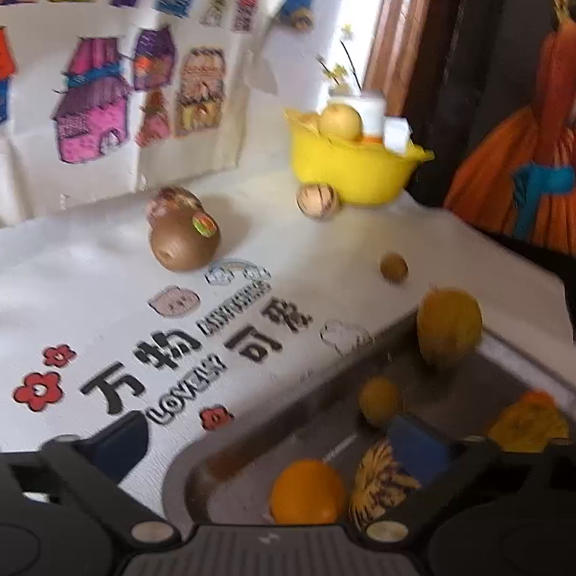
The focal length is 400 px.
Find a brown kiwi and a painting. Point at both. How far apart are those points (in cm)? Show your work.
Brown kiwi: pixel (186, 237), depth ≈ 30.2 cm
Painting: pixel (90, 116), depth ≈ 28.7 cm
Offset across the image ≈ 14.2 cm
Depth offset = 30.2 - 28.7 = 1.5 cm
Distance = √(offset across the image² + depth offset²) = √(14.2² + 1.5²) = 14.3 cm
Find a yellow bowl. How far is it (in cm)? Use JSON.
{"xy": [366, 174], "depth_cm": 48.1}
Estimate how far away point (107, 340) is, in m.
0.251
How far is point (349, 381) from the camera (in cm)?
25.5
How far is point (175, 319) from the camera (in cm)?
28.2
